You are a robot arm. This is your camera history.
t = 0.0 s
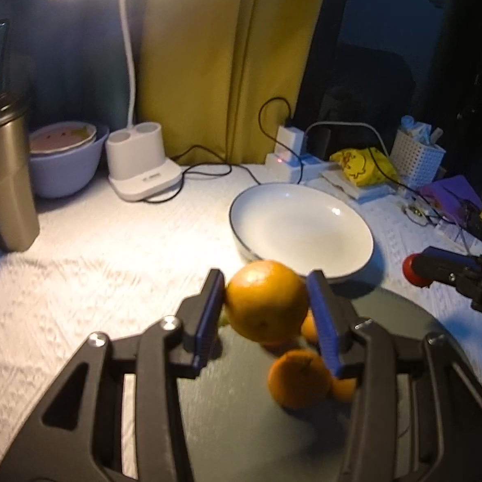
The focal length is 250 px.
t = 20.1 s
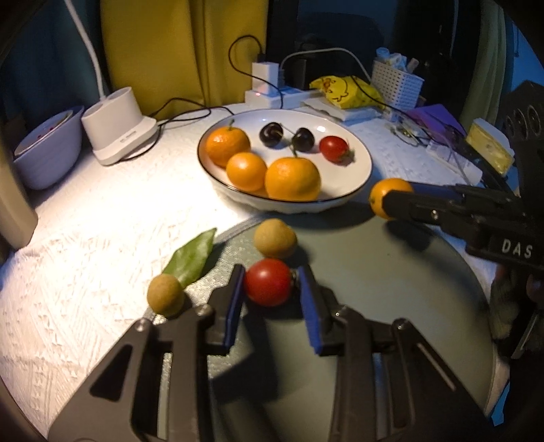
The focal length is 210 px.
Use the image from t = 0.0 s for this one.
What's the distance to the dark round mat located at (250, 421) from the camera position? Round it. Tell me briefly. From the lens, the dark round mat located at (250, 421) is about 13 cm away.
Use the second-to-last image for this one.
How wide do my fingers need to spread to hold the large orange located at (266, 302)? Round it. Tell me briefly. In reality, the large orange located at (266, 302) is 4 cm wide.
